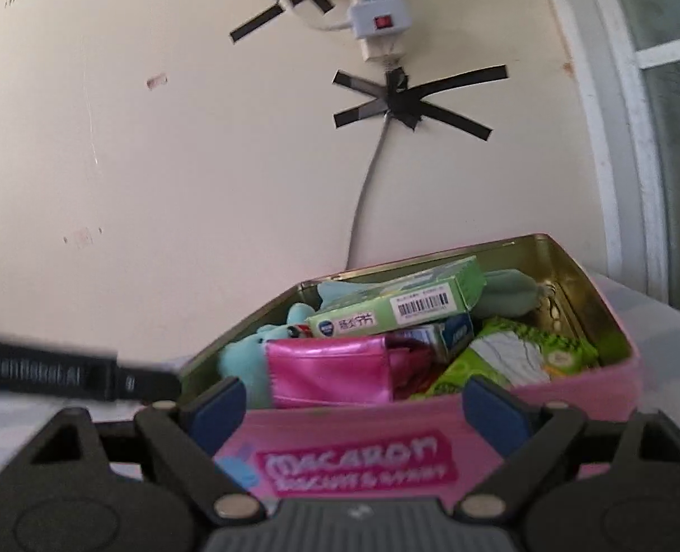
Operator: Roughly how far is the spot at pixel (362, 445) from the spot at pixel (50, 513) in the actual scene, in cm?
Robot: about 16.7 cm
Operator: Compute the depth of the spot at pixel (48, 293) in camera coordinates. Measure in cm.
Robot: about 60.7 cm
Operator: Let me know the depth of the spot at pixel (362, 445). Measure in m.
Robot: about 0.195 m
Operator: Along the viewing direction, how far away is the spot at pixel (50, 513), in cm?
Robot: about 4.5 cm
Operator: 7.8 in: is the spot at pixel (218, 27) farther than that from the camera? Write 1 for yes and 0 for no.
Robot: 1
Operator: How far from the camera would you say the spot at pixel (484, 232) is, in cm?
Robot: about 52.9 cm
